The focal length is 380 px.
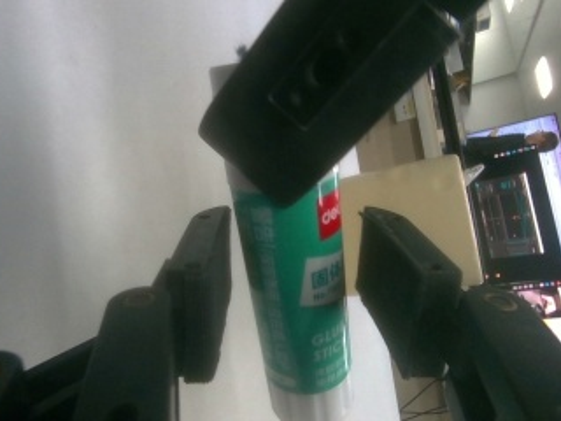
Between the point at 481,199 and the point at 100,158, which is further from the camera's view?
the point at 481,199

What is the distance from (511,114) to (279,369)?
4375 mm

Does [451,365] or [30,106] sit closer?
[451,365]

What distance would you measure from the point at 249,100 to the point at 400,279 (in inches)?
1.83

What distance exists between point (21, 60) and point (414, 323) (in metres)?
0.126

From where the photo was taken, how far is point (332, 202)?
8.2 centimetres

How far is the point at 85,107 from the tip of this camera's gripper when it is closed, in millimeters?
82

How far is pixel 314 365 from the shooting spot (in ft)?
0.314

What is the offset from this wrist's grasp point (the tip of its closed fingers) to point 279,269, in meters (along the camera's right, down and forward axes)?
(-0.003, 0.004, -0.028)

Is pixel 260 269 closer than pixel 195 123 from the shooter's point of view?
Yes

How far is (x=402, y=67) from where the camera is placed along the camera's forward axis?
5.6cm

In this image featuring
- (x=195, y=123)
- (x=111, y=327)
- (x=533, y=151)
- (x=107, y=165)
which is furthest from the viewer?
(x=533, y=151)

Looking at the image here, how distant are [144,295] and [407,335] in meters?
0.051

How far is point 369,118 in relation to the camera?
0.060 metres

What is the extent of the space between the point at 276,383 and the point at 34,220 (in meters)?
0.081

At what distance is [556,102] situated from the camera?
3.446m

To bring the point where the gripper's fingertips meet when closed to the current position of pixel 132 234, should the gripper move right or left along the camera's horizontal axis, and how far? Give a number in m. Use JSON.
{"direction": "left", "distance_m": 0.056}

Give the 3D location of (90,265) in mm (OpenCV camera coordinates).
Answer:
(-60, 17, 117)

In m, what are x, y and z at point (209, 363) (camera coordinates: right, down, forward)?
(-0.014, 0.030, 0.074)

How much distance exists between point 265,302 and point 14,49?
0.102m

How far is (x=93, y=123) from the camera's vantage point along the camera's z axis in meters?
0.127

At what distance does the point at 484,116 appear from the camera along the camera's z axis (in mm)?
3941

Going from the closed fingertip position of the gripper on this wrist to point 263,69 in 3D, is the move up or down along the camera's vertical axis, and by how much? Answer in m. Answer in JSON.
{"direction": "up", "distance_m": 0.030}

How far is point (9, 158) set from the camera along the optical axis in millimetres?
100

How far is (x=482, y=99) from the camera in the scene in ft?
12.947

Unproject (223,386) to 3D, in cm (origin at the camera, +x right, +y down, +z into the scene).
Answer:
(-2.5, 7.8, 16.7)

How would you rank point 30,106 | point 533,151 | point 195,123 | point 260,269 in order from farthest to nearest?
1. point 533,151
2. point 195,123
3. point 30,106
4. point 260,269
